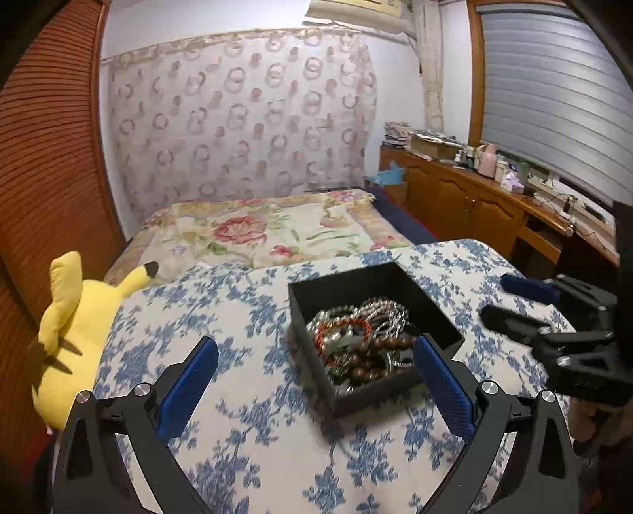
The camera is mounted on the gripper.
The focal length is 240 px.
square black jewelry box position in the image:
(374, 283)
